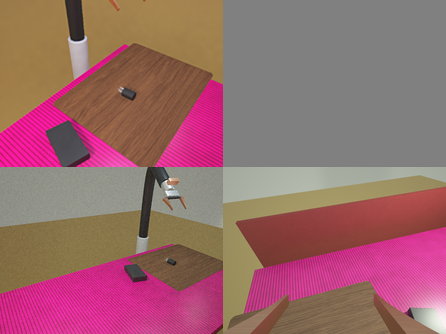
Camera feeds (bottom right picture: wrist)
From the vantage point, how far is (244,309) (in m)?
0.46

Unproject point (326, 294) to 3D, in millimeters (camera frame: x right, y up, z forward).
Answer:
(-30, -163, 481)

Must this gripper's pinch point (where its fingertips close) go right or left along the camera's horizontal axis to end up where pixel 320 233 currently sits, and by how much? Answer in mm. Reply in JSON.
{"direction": "left", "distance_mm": 69}

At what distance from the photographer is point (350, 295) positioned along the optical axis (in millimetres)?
472

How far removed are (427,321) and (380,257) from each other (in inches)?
11.69

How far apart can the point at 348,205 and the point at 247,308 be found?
0.59 metres

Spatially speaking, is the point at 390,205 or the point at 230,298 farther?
the point at 230,298

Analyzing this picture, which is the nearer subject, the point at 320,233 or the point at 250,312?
the point at 250,312

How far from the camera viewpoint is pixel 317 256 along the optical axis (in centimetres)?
63.9

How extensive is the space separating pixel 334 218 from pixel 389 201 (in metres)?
0.29

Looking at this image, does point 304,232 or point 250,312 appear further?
point 304,232

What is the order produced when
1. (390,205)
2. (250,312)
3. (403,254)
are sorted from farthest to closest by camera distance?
(390,205), (403,254), (250,312)

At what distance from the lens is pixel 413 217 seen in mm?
788

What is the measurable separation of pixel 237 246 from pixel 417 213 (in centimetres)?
260.0

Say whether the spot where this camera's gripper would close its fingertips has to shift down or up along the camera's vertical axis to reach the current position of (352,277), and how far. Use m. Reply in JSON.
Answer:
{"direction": "down", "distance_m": 0.064}

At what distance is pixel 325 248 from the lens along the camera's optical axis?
758 millimetres

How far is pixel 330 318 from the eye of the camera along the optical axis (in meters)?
0.42

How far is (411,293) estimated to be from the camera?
1.533 ft

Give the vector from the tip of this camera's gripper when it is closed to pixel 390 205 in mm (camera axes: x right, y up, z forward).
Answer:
(301, 285, 560)

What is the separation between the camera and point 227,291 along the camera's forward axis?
1.55 meters

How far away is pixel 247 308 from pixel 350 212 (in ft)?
1.93

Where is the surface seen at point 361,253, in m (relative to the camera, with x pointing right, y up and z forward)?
(0.130, -0.016, 0.634)

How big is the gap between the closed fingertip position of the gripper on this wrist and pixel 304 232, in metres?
0.57

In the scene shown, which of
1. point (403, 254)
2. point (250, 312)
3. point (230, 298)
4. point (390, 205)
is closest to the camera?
point (250, 312)

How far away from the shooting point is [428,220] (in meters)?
0.83

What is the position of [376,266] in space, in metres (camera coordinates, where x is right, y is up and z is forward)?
(0.185, -0.072, 0.566)

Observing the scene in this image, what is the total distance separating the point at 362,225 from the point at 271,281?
0.53m
